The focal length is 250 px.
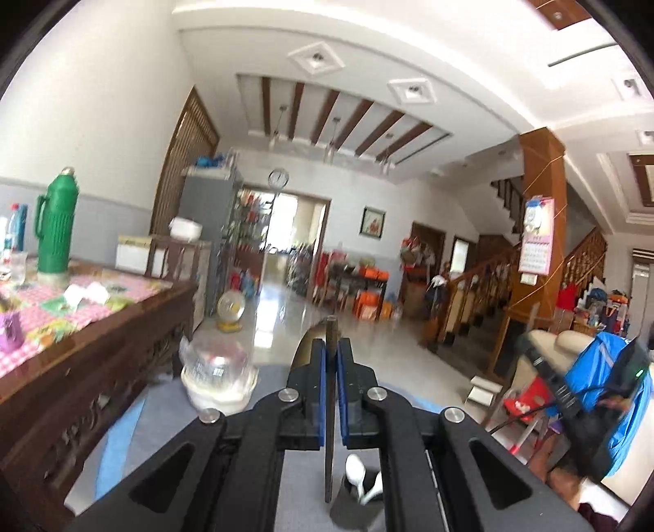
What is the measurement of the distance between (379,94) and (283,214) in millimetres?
3044

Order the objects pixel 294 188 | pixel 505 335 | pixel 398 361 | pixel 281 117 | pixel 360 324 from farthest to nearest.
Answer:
pixel 294 188 → pixel 360 324 → pixel 281 117 → pixel 398 361 → pixel 505 335

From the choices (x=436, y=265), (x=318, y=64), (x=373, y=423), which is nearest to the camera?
(x=373, y=423)

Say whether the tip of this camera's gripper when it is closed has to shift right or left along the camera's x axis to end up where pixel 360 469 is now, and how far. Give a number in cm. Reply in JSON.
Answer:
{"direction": "right", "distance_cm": 5.2}

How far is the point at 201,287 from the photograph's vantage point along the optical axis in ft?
7.59

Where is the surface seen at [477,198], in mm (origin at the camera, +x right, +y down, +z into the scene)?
(3204, -1734, 4418)

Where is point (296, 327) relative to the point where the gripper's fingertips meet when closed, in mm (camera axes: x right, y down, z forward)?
(-370, 560, 2976)

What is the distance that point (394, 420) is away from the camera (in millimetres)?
63

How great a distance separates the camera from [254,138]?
11.789ft

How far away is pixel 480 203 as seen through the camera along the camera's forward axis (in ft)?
14.62

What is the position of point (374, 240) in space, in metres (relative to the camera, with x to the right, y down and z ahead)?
(0.945, -0.779, 4.826)

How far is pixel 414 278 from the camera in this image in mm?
5013

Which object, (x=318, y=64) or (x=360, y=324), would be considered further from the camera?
(x=360, y=324)

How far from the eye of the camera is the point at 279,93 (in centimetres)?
231.2

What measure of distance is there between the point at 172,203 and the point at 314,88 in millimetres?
2039

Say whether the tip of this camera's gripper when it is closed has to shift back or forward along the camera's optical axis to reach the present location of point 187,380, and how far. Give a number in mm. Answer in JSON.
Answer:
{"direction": "forward", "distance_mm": 336}

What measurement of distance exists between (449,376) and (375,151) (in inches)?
134.85

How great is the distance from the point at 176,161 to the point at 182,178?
0.32 m

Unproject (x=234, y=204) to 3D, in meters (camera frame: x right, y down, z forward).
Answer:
(-1.261, -1.042, 3.187)

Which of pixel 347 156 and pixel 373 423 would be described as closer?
pixel 373 423

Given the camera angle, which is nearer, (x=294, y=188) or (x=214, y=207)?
(x=214, y=207)

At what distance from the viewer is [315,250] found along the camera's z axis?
4666 mm

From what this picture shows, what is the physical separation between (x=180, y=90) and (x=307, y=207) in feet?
10.81

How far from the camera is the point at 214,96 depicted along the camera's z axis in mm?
2214

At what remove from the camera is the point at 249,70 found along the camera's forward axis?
1.75 m

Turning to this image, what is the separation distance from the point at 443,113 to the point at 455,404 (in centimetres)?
277.6

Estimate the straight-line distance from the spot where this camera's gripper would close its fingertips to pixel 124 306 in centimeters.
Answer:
57.3
